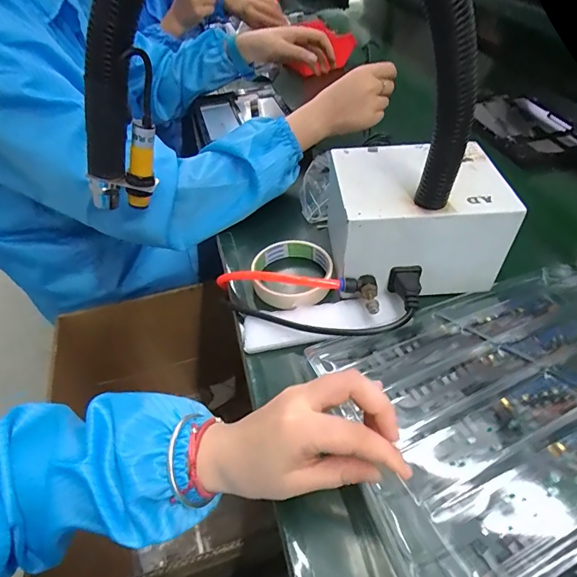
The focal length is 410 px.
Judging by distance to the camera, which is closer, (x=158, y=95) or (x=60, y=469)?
(x=60, y=469)

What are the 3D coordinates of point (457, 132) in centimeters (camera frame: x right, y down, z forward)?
(12.7, -11.7, 30.4)

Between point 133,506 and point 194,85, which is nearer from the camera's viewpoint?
point 133,506

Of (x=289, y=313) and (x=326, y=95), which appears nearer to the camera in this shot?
(x=289, y=313)

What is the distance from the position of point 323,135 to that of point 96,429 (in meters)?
0.434

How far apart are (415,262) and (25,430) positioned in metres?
0.357

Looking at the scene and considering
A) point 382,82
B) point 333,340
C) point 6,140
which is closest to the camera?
point 333,340

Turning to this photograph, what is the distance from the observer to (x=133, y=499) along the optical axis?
25.0 cm

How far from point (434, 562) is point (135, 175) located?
34.9cm

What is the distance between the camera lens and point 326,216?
513mm

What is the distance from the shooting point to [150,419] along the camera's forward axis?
0.930ft

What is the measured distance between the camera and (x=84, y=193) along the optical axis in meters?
0.456

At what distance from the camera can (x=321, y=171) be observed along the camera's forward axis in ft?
1.942

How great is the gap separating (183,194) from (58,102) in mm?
151

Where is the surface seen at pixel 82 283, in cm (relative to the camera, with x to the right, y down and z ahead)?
(-32.0, -0.7, 63.0)

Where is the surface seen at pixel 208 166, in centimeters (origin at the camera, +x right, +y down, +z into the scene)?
(-9.8, -15.0, 49.8)

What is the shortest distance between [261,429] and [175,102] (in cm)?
71.4

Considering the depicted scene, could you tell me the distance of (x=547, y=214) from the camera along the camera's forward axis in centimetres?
61.8

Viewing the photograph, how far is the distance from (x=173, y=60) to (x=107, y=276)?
413 millimetres

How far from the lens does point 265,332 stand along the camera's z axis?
1.259 feet

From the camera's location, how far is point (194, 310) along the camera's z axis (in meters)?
0.708

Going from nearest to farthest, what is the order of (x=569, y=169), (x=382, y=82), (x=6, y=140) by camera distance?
1. (x=6, y=140)
2. (x=382, y=82)
3. (x=569, y=169)

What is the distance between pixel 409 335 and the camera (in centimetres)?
38.1
